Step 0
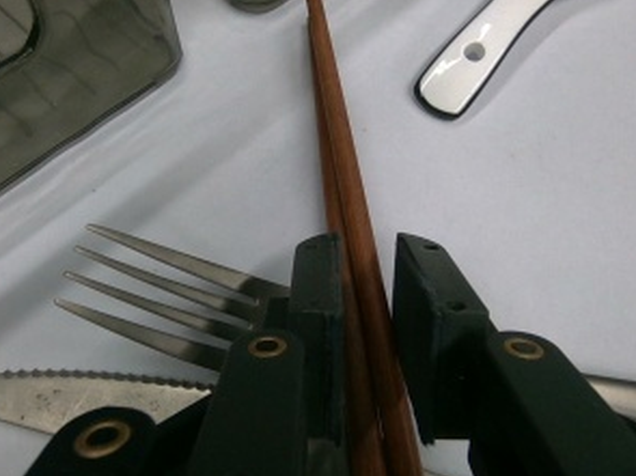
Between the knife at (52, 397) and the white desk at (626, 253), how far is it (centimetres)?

That's roughly 15 centimeters.

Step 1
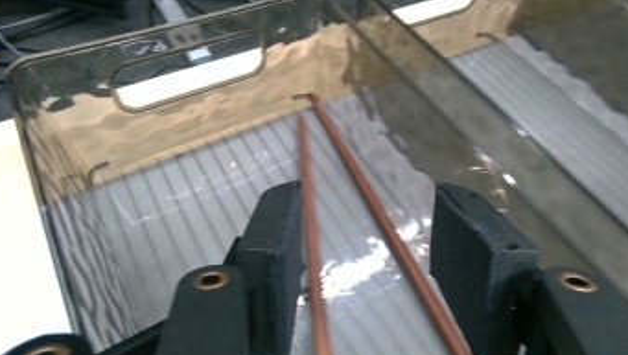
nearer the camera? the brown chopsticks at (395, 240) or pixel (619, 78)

The brown chopsticks at (395, 240) are nearer the lens.

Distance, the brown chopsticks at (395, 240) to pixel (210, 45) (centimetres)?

It comes to 14 centimeters.

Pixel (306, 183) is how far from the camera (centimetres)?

That's 24 centimeters.

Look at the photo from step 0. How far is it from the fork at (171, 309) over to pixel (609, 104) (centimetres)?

Somewhere around 15 centimeters.

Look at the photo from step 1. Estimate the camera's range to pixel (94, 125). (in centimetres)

Somewhere near 22 centimeters.

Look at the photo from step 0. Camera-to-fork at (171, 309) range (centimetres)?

11 centimeters or so.

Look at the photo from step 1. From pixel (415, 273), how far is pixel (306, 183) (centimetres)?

Just about 8 centimeters.

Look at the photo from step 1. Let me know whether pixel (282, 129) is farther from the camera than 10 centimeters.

yes

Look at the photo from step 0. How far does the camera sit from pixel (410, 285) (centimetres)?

Roughly 8 centimeters.

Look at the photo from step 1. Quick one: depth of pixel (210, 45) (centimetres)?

22 centimeters.

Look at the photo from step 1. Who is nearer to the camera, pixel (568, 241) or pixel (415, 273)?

Looks like pixel (568, 241).

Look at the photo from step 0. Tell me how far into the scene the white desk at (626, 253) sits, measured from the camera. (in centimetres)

I'd estimate 13 centimeters.

